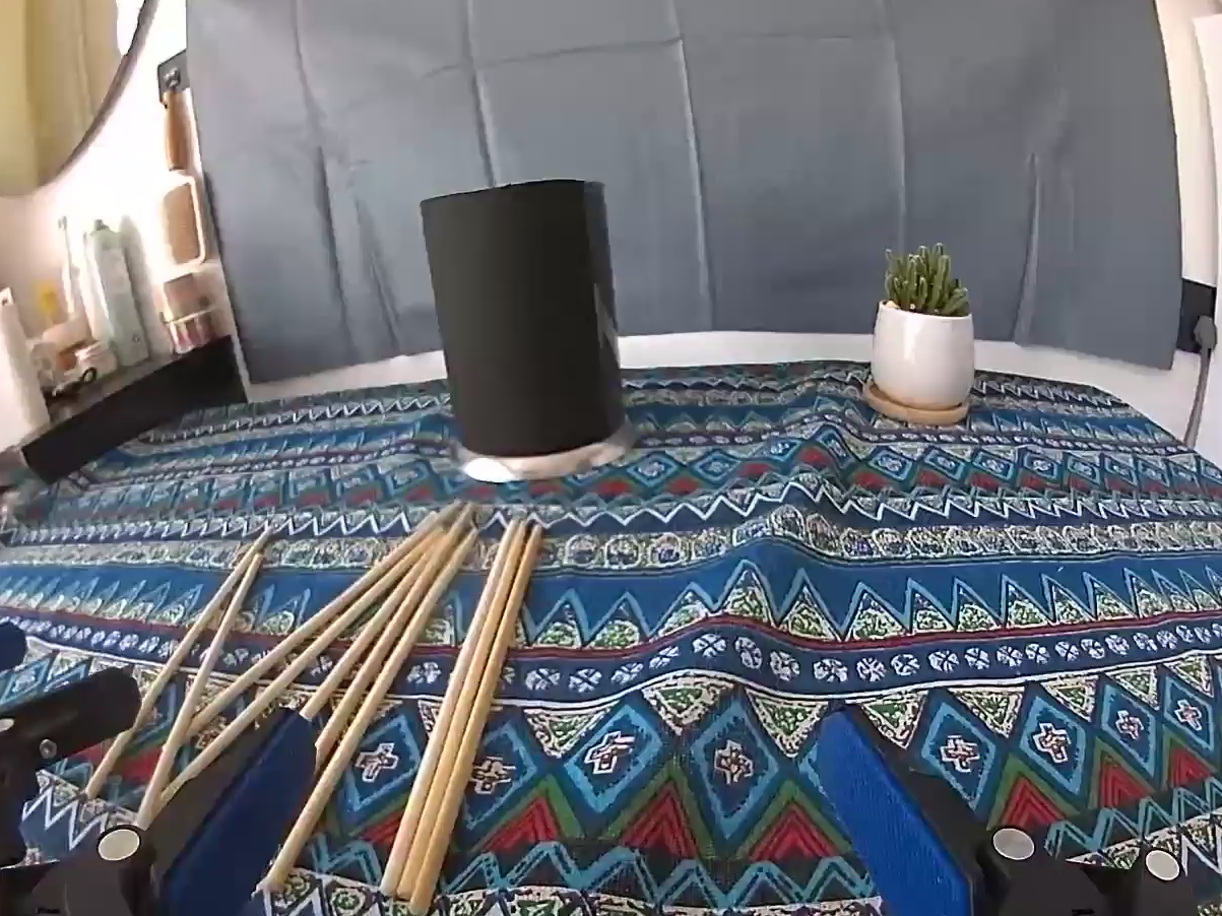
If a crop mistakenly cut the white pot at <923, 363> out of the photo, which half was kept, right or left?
left
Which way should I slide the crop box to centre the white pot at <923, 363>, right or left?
right
